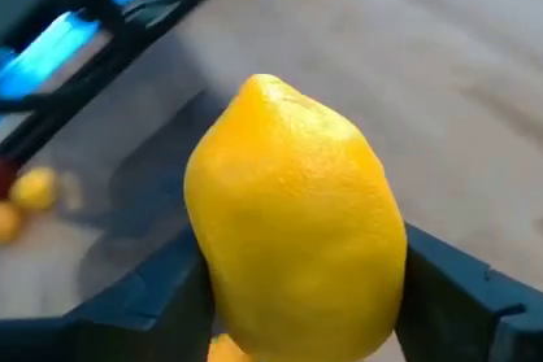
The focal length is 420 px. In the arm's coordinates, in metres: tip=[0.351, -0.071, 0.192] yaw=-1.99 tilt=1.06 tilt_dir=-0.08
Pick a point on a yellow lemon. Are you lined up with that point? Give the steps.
Yellow lemon: at (295, 226)
Where the gripper would land if lowered straight down: (309, 235)
Error right in the image ≈ 0.010 m, after correcting for the viewing angle (in raw pixels, the point is left of the landing spot)
Error up in the image ≈ -0.011 m, after correcting for the viewing angle (in raw pixels, the point is above the landing spot)
Image right, in the arm's axes = (cos(yaw), sin(yaw)) = (cos(-1.99), sin(-1.99)) = (-0.407, -0.913)
Image up, in the arm's axes = (-sin(yaw), cos(yaw)) = (0.913, -0.407)
Move = error right * image right + error up * image up = 0.010 * (-0.407, -0.913) + (-0.011) * (0.913, -0.407) = (-0.014, -0.005) m
Target = tip + move = (0.351, -0.071) + (-0.014, -0.005) = (0.337, -0.076) m
Distance to move = sqrt((-0.014)^2 + (-0.005)^2) = 0.015 m
Lined up (within 0.02 m)? 0.015 < 0.02, so yes
